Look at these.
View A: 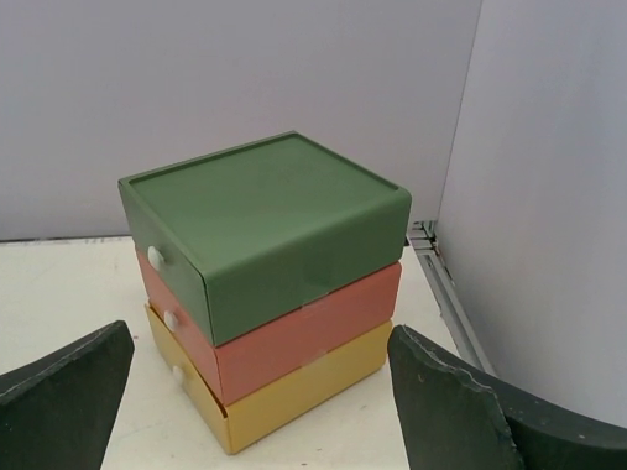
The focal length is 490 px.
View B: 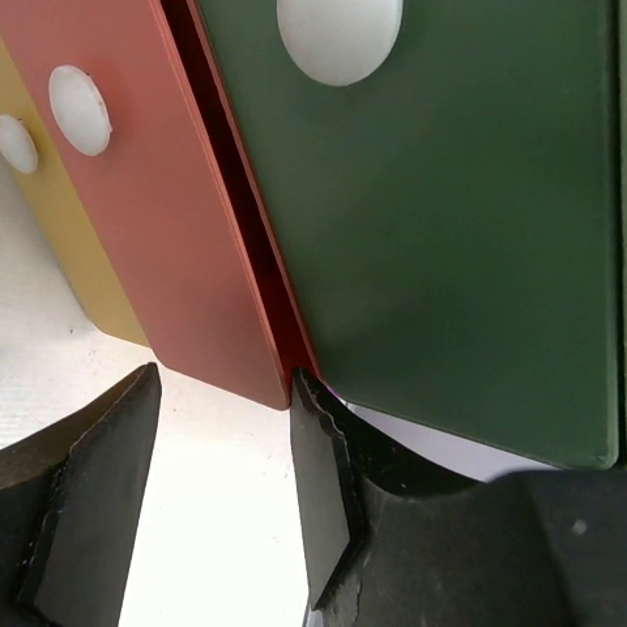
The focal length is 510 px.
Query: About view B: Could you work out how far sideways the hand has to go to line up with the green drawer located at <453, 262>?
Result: About 4.4 cm to the right.
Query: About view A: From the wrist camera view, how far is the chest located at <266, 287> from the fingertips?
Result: roughly 22.1 cm
